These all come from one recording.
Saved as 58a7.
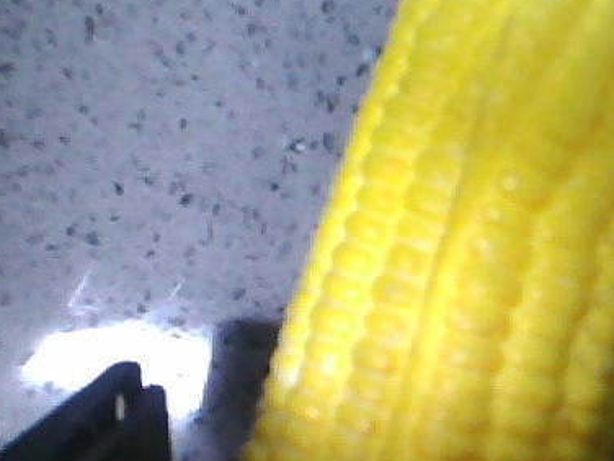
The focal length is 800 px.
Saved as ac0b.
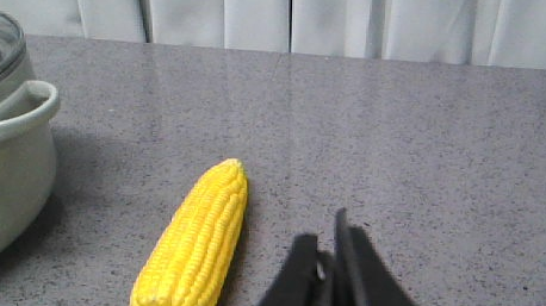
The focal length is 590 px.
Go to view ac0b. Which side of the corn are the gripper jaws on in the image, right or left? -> right
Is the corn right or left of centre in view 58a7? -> right
